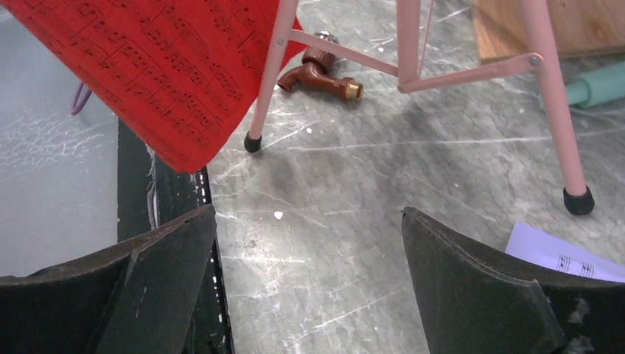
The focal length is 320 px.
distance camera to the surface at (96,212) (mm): 400
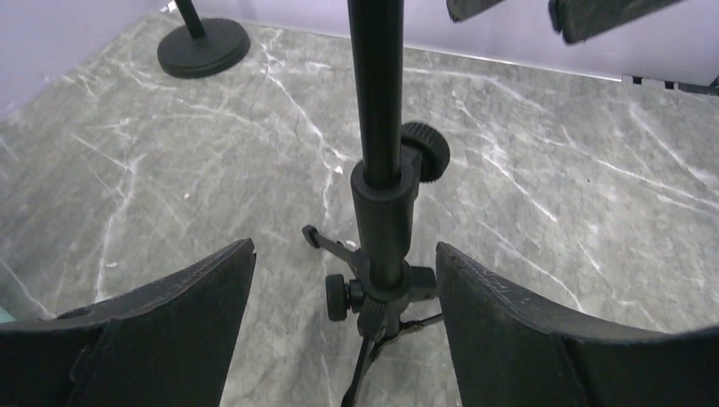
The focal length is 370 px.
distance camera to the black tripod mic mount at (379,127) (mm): 86
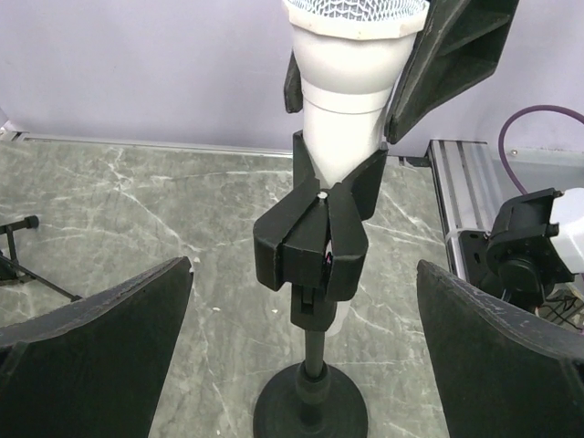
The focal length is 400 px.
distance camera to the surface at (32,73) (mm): 616
